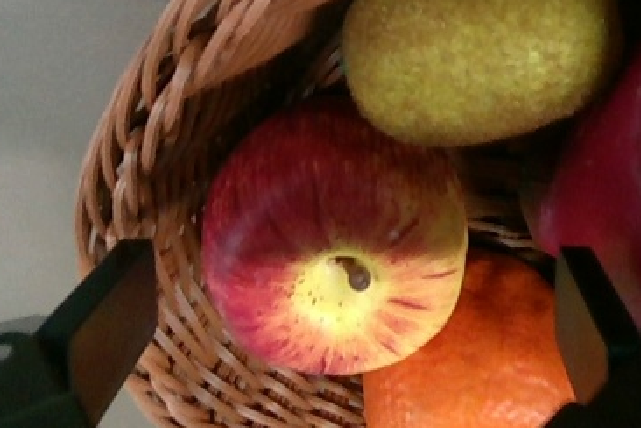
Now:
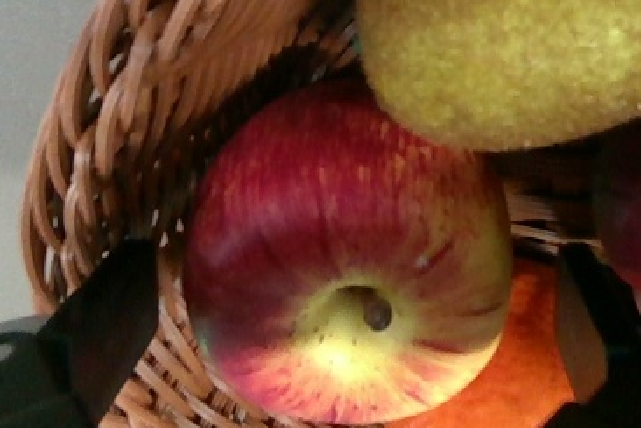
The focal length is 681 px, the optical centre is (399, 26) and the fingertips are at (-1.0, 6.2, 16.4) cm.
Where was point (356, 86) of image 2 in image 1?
[342, 101]
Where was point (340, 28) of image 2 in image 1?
[327, 53]
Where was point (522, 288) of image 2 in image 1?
[478, 271]
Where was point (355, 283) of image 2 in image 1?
[341, 253]
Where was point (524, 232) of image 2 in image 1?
[482, 226]
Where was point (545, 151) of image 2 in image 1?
[490, 151]
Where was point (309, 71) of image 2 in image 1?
[300, 88]
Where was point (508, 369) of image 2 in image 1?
[466, 334]
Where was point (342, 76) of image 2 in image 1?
[330, 92]
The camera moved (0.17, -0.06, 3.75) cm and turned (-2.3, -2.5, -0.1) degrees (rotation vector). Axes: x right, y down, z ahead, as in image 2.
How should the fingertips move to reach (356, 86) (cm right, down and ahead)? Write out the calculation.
Same point in image 1: (342, 101)
Lens distortion: small
Without the rotation = (342, 101) rotated by (2.3, 2.5, 0.1) degrees = (372, 73)
Disparity in x = 372 - 356 = 16 px
Pixels from centre = 372 - 399 = -27 px
Depth = (focal length * move right - pixels from centre * move ahead) / disparity = (681 * 0.17 - (-27) * 3.75) / 16 = (115.77 - (-101.25)) / 16 = 217.02 / 16 = 13.6 cm
Right of the camera = (x - centre x) * depth / focal length = (356 - 399) * 13.6 / 681 = -0.9 cm
Down from the camera = (y - centre y) * depth / focal length = (86 - 26) * 13.6 / 681 = 1.2 cm
From the fingertips = (right, down, depth) - fingertips = (-0.9, 1.2, 13.6) - (-1.0, 6.2, 16.4) = (0.1, -5.0, -2.8) cm
Is that point where the fingertips would close? no
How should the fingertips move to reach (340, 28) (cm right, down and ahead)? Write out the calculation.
Same point in image 1: (327, 53)
Lens distortion: small
Without the rotation = (327, 53) rotated by (2.3, 2.5, 0.1) degrees = (357, 25)
Disparity in x = 357 - 340 = 17 px
Pixels from centre = 357 - 399 = -42 px
Depth = (focal length * move right - pixels from centre * move ahead) / disparity = (681 * 0.17 - (-42) * 3.75) / 17 = (115.77 - (-157.5)) / 17 = 273.27 / 17 = 16.1 cm
Right of the camera = (x - centre x) * depth / focal length = (340 - 399) * 16.1 / 681 = -1.4 cm
Down from the camera = (y - centre y) * depth / focal length = (28 - 26) * 16.1 / 681 = 0.0 cm
From the fingertips = (right, down, depth) - fingertips = (-1.4, 0.0, 16.1) - (-1.0, 6.2, 16.4) = (-0.4, -6.2, -0.3) cm
Is that point where the fingertips would close? no
